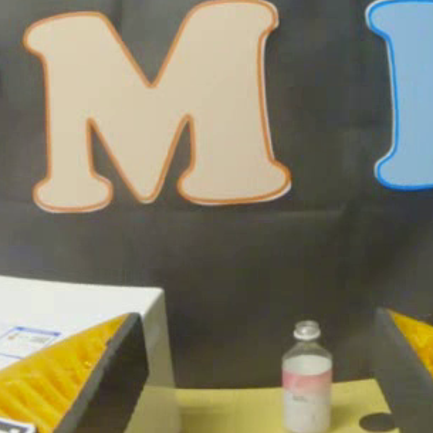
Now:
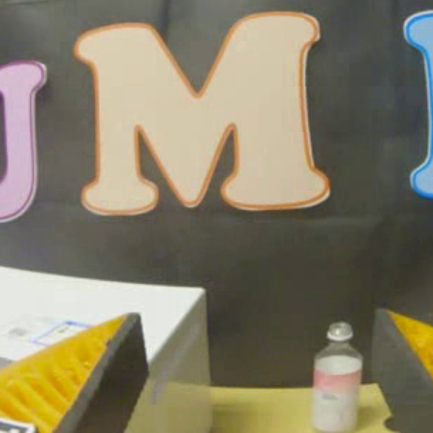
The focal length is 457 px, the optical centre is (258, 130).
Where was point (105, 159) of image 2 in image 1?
[57, 154]
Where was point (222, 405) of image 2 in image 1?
[189, 407]
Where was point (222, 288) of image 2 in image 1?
[180, 288]
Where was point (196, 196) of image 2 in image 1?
[152, 191]
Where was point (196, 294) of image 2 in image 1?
[155, 294]
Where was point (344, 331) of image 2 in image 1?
[311, 330]
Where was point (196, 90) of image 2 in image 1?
[150, 80]
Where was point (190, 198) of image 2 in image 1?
[146, 193]
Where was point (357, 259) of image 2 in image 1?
[321, 253]
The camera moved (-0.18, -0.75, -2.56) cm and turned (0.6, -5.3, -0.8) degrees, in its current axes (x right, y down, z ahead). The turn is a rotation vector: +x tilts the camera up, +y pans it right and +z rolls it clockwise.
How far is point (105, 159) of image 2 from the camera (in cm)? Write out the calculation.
Same point in image 1: (57, 154)
Lens distortion: too large to triangulate
Depth by eye ≈ 64.8 cm
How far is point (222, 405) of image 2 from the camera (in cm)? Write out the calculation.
Same point in image 1: (189, 407)
Lens distortion: too large to triangulate
Depth by eye ≈ 52.9 cm
